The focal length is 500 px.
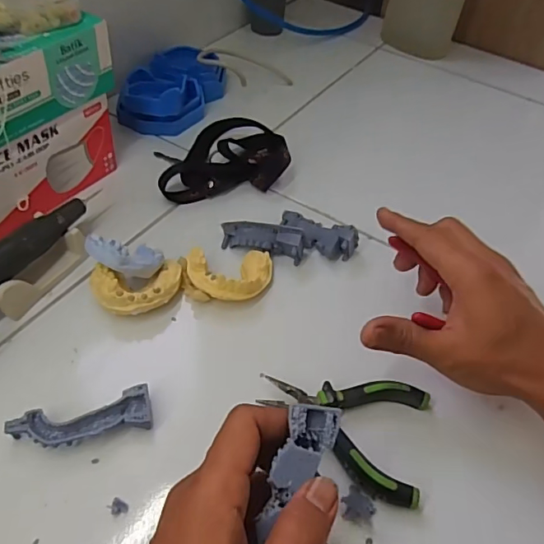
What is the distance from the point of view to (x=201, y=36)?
2.233 ft

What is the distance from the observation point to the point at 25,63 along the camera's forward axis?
36.3cm

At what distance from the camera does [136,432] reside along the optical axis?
0.335m

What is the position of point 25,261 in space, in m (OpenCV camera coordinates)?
(-0.187, -0.008, 0.376)

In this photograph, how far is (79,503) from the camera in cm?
29.7

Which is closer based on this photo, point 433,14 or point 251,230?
point 251,230

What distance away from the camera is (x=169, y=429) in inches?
13.42

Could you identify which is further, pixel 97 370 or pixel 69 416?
pixel 97 370

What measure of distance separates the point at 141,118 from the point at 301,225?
0.751 ft

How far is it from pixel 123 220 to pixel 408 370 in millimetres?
281

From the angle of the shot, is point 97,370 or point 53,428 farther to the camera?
point 97,370

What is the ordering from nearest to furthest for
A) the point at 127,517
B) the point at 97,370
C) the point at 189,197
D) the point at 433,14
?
the point at 127,517 → the point at 97,370 → the point at 189,197 → the point at 433,14

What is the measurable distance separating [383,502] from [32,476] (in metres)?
0.217

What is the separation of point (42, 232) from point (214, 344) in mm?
161

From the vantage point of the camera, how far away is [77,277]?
16.57 inches

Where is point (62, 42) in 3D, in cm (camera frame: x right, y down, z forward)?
(-16.2, -17.7, 38.2)

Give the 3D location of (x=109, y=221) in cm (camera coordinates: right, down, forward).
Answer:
(-14.9, -4.6, 45.6)

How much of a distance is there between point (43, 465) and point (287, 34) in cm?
66.4

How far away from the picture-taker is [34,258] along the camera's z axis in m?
0.384

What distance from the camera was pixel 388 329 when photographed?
331 mm

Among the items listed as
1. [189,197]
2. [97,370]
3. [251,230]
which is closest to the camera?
[97,370]

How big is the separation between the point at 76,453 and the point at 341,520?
17.0cm

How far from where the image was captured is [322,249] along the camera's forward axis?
450mm
